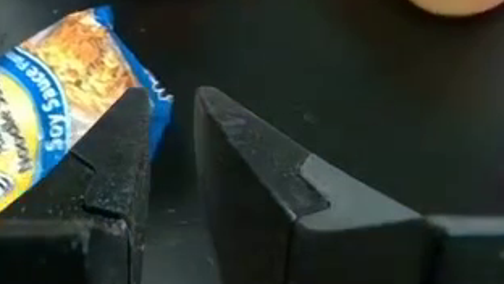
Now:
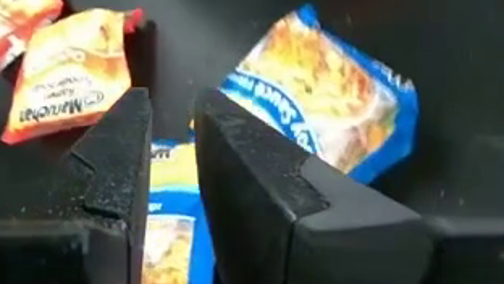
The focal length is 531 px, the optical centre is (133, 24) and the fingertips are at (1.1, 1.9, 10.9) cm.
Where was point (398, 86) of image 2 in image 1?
[158, 97]
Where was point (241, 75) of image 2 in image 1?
[19, 54]
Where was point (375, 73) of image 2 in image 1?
[143, 81]
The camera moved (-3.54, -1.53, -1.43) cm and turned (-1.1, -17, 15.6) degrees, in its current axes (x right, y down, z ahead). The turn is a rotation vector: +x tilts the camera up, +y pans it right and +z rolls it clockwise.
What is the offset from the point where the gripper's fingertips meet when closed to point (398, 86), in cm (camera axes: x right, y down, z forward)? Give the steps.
Match in image 1: (158, 97)
Lens distortion: small
With the camera's turn undone = (158, 97) rotated by (1.1, 17, -15.6) degrees = (340, 59)
Parallax in x = 340 − 398 = -58 px
Pixels from centre = 340 − 133 = 207 px
Depth = (focal length × move right − pixels from centre × move ahead) ÷ parallax = (531 × (-3.54) − 207 × (-1.43)) ÷ (-58) = (-1879.74 − (-296.01)) ÷ (-58) = -1583.73 ÷ (-58) = 27.3 cm
Right of the camera = (x − centre x) × depth ÷ focal length = (398 − 133) × 27.3 ÷ 531 = 13.6 cm
Down from the camera = (y − centre y) × depth ÷ focal length = (86 − 24) × 27.3 ÷ 531 = 3.2 cm
From the fingertips = (right, down, depth) − fingertips = (13.6, 3.2, 27.3) − (1.1, 1.9, 10.9) = (12.5, 1.3, 16.4) cm
Between the fingers? no
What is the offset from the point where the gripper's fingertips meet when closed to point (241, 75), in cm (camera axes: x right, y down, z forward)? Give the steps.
Match in image 1: (19, 54)
Lens distortion: small
With the camera's turn undone = (19, 54) rotated by (1.1, 17, -15.6) degrees = (187, 51)
Parallax in x = 187 − 241 = -54 px
Pixels from centre = 187 − 133 = 54 px
Depth = (focal length × move right − pixels from centre × move ahead) ÷ parallax = (531 × (-3.54) − 54 × (-1.43)) ÷ (-54) = (-1879.74 − (-77.22)) ÷ (-54) = -1802.52 ÷ (-54) = 33.4 cm
Right of the camera = (x − centre x) × depth ÷ focal length = (241 − 133) × 33.4 ÷ 531 = 6.8 cm
Down from the camera = (y − centre y) × depth ÷ focal length = (75 − 24) × 33.4 ÷ 531 = 3.2 cm
From the fingertips = (right, down, depth) − fingertips = (6.8, 3.2, 33.4) − (1.1, 1.9, 10.9) = (5.7, 1.3, 22.5) cm
Between the fingers? no
